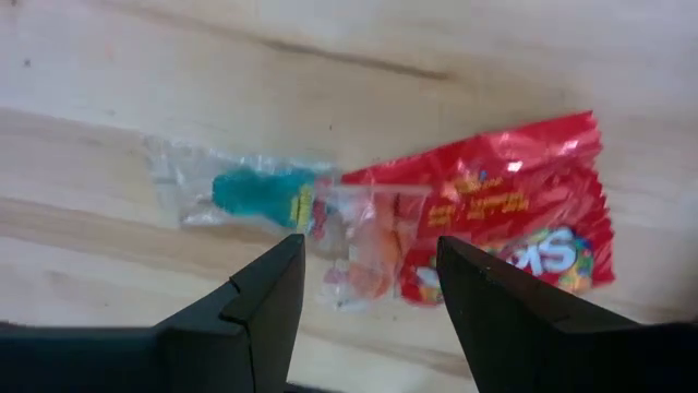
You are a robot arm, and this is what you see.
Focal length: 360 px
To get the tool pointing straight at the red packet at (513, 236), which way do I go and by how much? 0.045 metres to the right, 0.001 metres up.
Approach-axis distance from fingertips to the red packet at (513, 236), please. 0.010 metres.
